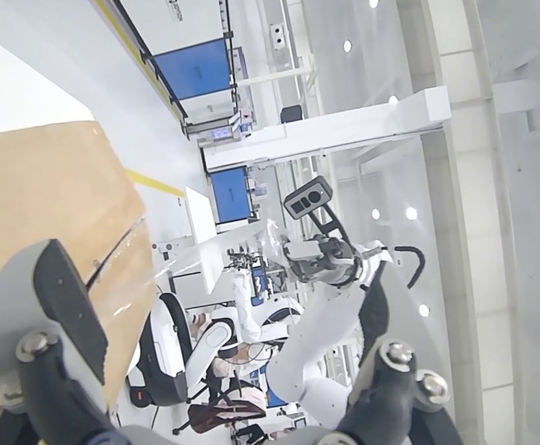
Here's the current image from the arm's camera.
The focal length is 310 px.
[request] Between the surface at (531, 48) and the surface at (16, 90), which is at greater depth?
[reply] surface at (531, 48)
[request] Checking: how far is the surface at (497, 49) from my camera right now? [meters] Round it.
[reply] 4.3
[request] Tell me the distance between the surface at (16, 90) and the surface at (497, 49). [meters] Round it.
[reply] 5.4
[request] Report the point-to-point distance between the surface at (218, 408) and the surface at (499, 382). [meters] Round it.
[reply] 4.6
